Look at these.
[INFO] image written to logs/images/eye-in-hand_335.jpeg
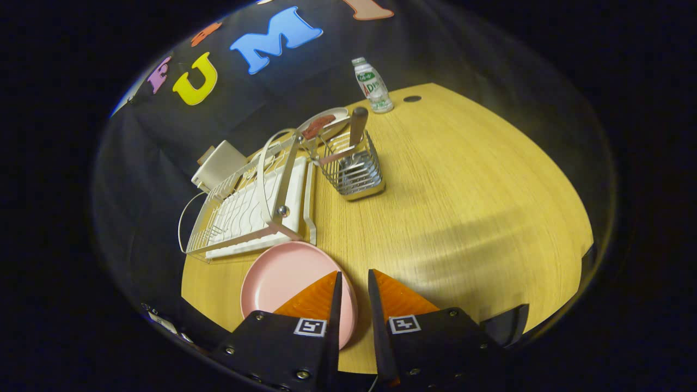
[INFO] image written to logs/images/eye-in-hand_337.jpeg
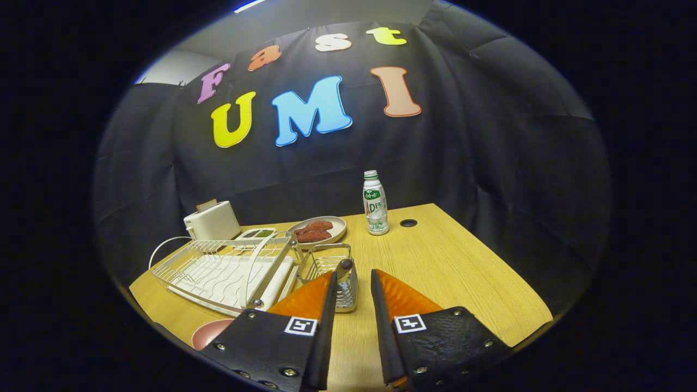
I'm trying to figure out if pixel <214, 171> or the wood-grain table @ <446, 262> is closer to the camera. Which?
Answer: The wood-grain table @ <446, 262>
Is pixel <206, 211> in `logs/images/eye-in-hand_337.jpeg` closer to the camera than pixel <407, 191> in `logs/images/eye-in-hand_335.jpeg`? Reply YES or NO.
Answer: NO
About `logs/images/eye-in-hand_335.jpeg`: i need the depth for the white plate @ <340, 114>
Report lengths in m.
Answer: About 0.49 metres
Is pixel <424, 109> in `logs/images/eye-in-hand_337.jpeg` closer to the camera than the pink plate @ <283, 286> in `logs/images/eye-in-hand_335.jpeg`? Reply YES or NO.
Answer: NO
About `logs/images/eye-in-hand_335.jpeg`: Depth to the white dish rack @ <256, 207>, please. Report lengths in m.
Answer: About 0.37 metres
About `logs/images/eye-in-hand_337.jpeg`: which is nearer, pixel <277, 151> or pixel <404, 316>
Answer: Pixel <404, 316>
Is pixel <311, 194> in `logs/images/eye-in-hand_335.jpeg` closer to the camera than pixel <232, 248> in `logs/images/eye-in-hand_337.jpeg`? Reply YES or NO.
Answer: YES
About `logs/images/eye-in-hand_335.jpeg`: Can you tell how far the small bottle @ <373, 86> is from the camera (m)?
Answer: About 0.33 metres
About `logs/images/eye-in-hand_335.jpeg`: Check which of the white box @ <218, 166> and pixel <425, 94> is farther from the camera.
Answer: The white box @ <218, 166>
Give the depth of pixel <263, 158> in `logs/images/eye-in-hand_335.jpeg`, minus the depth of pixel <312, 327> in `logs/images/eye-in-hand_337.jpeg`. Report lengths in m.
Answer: 0.14 metres
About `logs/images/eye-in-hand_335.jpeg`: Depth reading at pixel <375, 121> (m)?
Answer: About 0.39 metres
